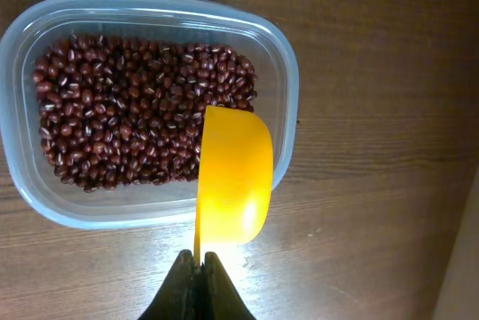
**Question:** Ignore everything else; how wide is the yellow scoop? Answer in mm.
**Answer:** 27 millimetres

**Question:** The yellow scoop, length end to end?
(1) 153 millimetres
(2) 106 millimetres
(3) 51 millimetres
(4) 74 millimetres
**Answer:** (3)

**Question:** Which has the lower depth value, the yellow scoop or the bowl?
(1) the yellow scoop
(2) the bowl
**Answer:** (1)

